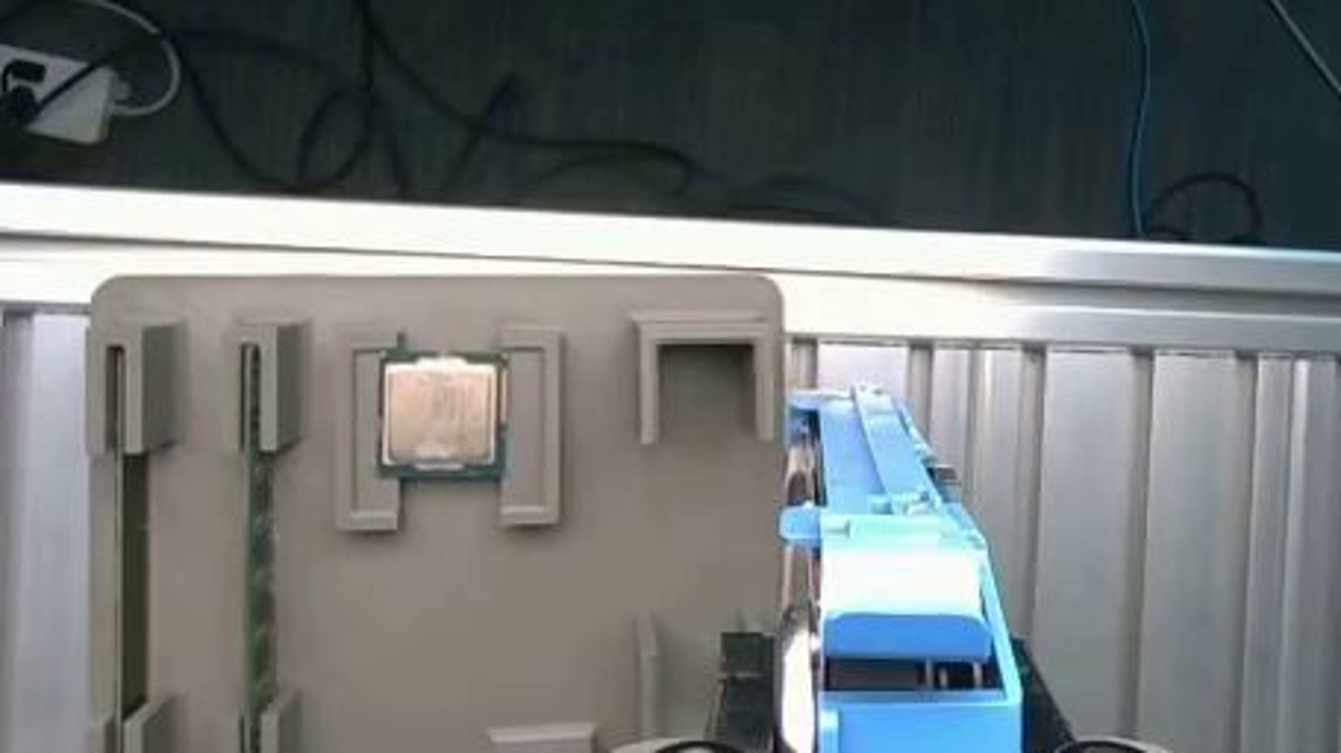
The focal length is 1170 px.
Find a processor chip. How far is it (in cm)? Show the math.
Pixel: (445, 401)
Endpoints: (442, 354), (442, 475)
Size in the image = 475 - 354 = 121 px
Real size ≈ 3.6 cm
Depth = focal length * real size / size in the image = 1170 * 3.6 / 121 = 34.8 cm
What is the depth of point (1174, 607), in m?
0.406
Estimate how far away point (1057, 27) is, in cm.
128.9
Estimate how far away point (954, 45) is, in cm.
126.9
